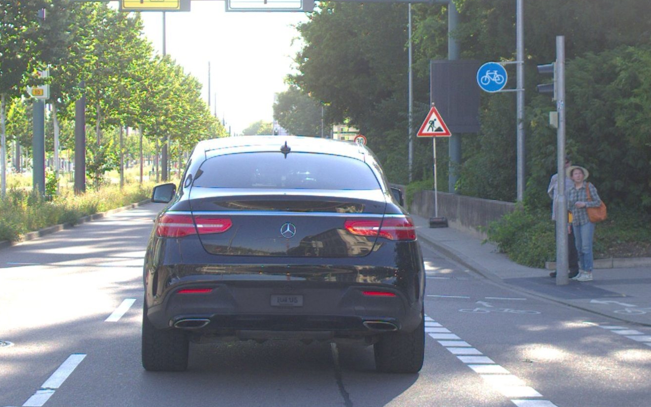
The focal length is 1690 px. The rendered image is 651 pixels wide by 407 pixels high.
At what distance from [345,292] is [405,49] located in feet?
175

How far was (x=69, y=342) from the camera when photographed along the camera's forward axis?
46.9 ft

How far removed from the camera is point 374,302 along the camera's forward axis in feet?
35.2

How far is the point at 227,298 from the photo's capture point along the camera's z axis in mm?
10635

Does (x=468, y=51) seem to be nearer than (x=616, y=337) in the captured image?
No

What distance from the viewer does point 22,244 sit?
1202 inches

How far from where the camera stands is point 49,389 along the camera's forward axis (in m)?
11.4

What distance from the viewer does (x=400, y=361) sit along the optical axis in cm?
1148

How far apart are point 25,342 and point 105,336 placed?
0.95m

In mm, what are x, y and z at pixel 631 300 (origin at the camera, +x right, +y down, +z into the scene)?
(3770, 1186, 20952)

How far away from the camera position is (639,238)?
2720 centimetres

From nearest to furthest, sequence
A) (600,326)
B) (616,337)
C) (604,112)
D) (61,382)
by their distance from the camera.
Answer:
(61,382), (616,337), (600,326), (604,112)

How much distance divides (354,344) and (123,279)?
1102 centimetres

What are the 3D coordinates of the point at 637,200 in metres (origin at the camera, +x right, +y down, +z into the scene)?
(5.31, -0.05, 28.86)

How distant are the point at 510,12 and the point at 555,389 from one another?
2665 cm

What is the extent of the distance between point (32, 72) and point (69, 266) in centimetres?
1478

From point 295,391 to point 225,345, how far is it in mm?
678

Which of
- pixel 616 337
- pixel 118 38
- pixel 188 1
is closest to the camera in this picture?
pixel 616 337

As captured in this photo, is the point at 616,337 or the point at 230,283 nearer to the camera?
the point at 230,283

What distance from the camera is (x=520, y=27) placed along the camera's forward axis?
36333mm

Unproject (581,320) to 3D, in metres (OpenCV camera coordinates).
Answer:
(2.70, 1.23, 17.91)

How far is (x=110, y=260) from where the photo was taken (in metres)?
27.0

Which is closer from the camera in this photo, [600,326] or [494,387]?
[494,387]
